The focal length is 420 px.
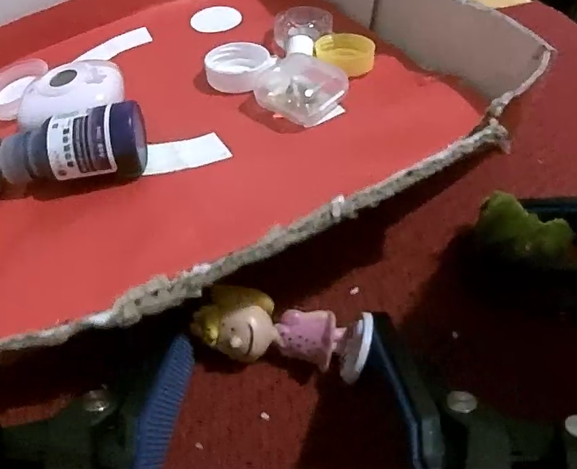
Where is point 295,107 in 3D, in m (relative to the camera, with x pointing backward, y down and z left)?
(-0.175, -0.055, -0.003)

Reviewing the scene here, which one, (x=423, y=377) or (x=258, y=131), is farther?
(x=258, y=131)

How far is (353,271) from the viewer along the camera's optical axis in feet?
0.487

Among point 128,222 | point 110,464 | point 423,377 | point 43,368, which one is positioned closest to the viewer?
point 110,464

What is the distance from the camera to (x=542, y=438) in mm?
66

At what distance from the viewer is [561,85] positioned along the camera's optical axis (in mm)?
238

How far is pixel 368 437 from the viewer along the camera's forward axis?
0.377 feet

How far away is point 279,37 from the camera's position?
0.214 m

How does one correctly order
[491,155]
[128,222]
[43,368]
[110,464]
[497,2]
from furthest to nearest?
[497,2] → [491,155] → [128,222] → [43,368] → [110,464]

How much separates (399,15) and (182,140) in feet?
0.467

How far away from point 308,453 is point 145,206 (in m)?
0.104

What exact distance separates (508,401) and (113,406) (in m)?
0.122

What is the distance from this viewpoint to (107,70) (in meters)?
0.168

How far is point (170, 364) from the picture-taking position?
0.308 feet

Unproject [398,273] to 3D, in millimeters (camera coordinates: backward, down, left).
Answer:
(-149, 14, -40)

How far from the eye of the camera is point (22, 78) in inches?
7.69

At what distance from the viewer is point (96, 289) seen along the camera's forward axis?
0.425 ft

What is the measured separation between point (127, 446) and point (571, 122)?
277 mm

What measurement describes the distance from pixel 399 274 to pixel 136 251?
0.094 metres

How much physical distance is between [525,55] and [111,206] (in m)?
0.190

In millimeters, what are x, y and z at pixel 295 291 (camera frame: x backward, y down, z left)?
(-143, 19, -2)

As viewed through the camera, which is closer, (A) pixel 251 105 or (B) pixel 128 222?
(B) pixel 128 222
